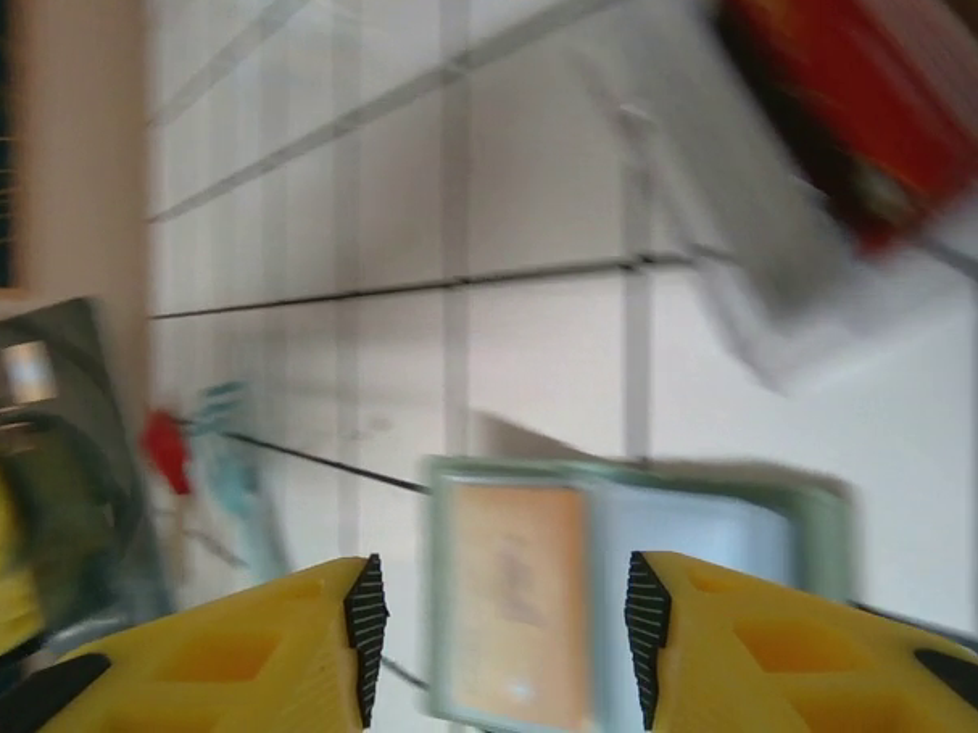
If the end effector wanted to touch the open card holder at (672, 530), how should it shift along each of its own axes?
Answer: 5.8 cm right / 7.5 cm down / 9.5 cm forward.
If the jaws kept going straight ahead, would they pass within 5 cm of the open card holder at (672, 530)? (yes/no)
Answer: No.
